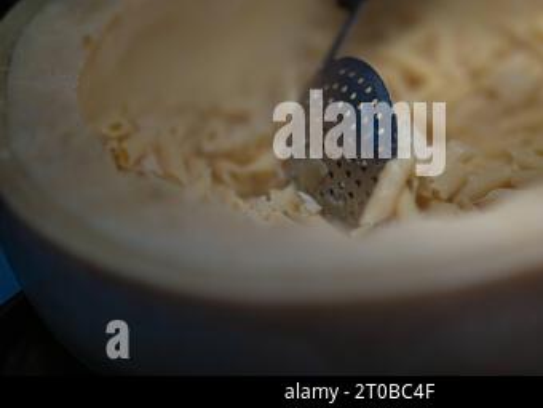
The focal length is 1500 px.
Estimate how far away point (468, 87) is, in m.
1.044
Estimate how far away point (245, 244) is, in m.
0.764
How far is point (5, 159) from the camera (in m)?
0.830
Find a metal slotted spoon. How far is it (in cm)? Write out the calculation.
Pixel: (344, 172)
Opposite edges: (339, 221), (356, 12)
Size in pixels = √((356 - 339)² + (221 - 12)²) = 210 px
Physical size ≈ 13.0 cm
Distance = focal length · physical size / size in pixels = 1500 · 13.0 / 210 = 92.9 cm
